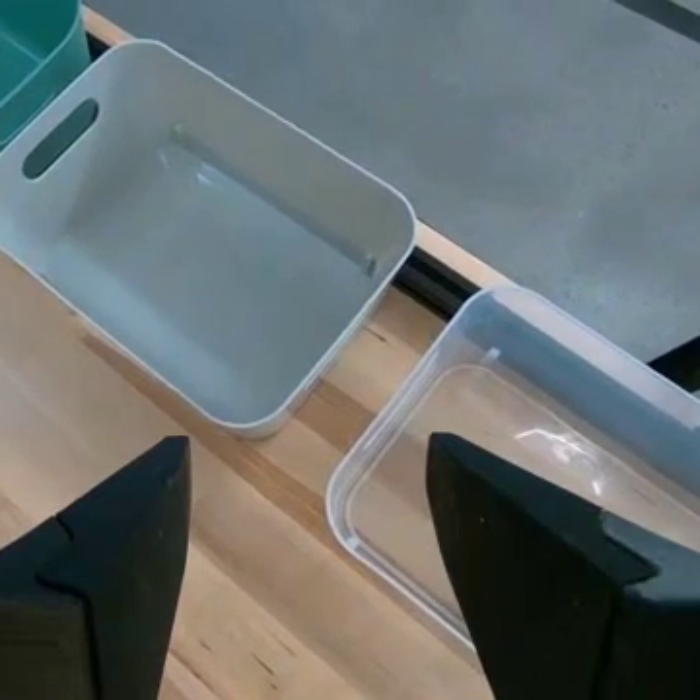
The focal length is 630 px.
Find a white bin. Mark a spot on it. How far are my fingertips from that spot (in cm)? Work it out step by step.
Where the fingertips would meet: pixel (318, 459), depth ≈ 10.9 cm
White bin: pixel (216, 240), depth ≈ 38.7 cm
Forward = object depth - fingertip depth = 38.7 - 10.9 = 27.8 cm
Right of the fingertips ≈ -3.5 cm
Down from the fingertips ≈ -8.7 cm
Distance = sqrt(forward^2 + right^2 + down^2) = sqrt(27.8^2 + (-3.5)^2 + (-8.7)^2) = 29.3 cm
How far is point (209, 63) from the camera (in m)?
1.492
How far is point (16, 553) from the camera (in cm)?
6.6
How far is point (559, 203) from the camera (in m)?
1.334
